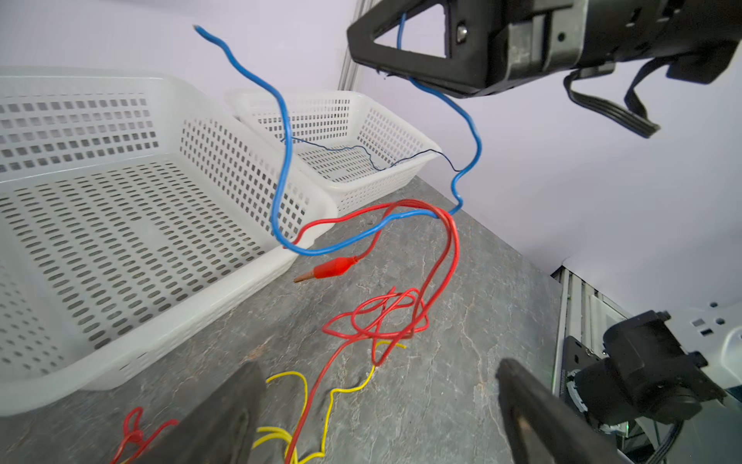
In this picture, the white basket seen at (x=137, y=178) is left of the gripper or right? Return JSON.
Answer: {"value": "left"}
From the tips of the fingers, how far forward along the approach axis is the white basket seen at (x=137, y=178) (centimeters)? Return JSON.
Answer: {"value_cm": 28.8}
